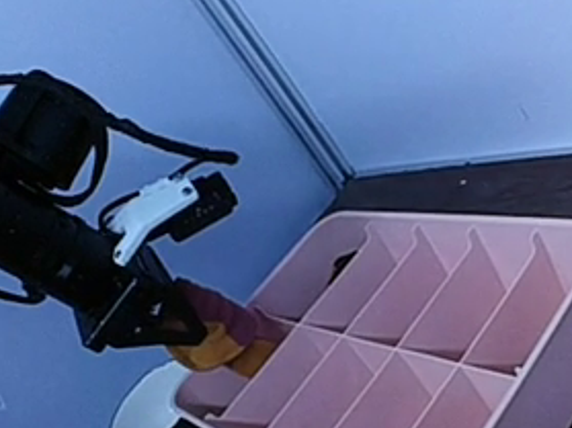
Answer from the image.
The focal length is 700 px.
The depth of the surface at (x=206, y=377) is 57.8 centimeters.
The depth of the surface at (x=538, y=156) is 70.7 centimeters.
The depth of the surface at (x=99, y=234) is 47.4 centimeters.
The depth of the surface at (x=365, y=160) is 91.8 centimeters.
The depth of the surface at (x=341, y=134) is 90.0 centimeters.
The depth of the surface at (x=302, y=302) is 63.9 centimeters.
